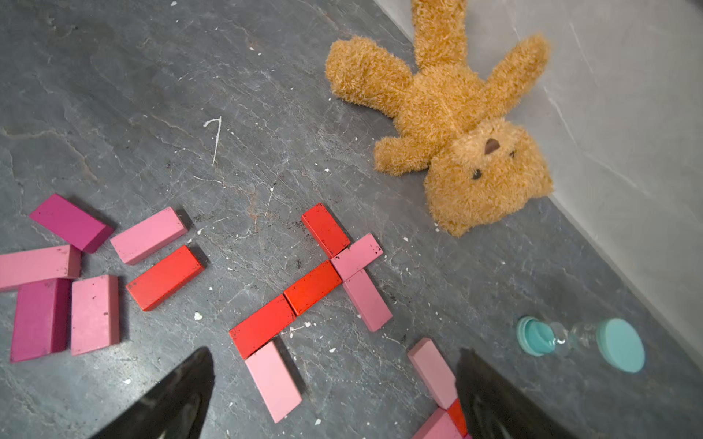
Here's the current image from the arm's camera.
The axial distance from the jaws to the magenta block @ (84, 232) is 14.5 cm.
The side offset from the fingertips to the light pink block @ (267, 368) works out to 7.0 cm to the left.
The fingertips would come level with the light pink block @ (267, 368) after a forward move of 9.0 cm.
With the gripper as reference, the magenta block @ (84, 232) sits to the left.
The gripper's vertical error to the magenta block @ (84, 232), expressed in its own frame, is 2.9 cm down.
